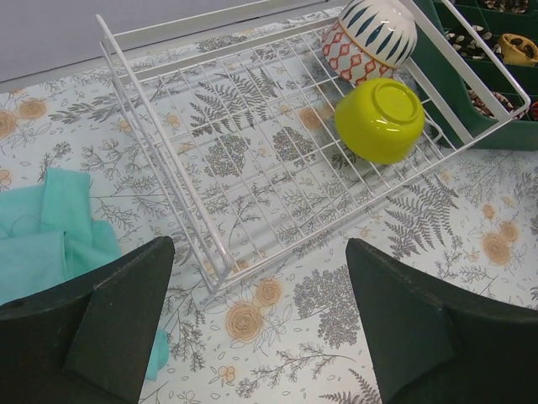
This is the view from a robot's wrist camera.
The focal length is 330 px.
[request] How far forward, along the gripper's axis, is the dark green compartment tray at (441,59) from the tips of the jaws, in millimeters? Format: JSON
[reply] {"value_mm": 357}
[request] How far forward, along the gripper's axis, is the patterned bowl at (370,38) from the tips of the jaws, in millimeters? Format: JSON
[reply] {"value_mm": 339}
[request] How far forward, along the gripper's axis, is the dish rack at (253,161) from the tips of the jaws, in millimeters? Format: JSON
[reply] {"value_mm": 232}
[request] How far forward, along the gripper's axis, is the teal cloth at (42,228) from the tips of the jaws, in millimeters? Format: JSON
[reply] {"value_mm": 100}
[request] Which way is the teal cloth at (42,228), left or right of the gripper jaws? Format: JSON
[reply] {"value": "left"}
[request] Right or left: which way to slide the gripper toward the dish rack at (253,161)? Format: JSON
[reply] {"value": "left"}
